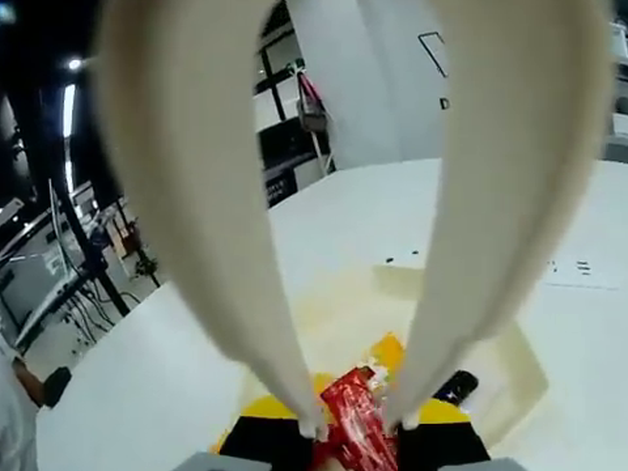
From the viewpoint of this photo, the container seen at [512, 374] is 0.123 m away.
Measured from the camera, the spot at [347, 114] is 2.256 m away.
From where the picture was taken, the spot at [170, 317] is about 0.395 m away.
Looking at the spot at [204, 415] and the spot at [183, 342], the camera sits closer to the spot at [204, 415].
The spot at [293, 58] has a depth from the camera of 2.915 m.
